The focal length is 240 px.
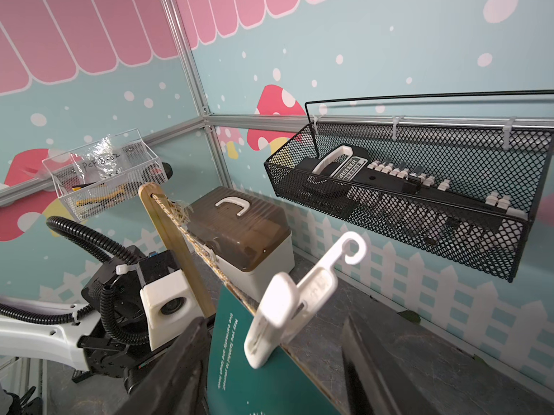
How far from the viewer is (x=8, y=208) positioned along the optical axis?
2.020 feet

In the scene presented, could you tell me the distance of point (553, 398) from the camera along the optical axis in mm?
439

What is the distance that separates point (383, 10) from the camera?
0.376 m

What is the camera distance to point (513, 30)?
0.291 metres

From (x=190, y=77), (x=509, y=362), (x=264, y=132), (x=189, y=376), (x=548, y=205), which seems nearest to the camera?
(x=189, y=376)

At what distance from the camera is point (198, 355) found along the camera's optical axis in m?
0.078

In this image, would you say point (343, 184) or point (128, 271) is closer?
point (128, 271)

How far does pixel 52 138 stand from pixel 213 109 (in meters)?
0.472

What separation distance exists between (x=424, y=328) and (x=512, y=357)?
14.4 centimetres

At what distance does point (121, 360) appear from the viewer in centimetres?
28.7

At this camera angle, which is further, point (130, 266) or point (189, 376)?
point (130, 266)

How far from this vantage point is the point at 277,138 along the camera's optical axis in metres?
0.695

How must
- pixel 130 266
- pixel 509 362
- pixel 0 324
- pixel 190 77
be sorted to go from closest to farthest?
pixel 130 266 < pixel 0 324 < pixel 509 362 < pixel 190 77

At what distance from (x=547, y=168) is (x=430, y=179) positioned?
0.122m

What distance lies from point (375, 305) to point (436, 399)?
196 mm

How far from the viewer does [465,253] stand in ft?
0.928

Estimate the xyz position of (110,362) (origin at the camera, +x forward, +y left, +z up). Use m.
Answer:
(0.293, 0.202, -0.174)

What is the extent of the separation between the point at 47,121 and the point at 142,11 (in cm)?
40.2

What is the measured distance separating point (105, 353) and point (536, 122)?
58.5 cm

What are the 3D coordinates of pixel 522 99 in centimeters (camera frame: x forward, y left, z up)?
(30.9, -31.4, 13.0)

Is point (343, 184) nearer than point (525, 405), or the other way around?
point (343, 184)

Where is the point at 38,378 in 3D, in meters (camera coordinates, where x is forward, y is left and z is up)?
(0.631, 0.624, -0.417)

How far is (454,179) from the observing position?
382mm
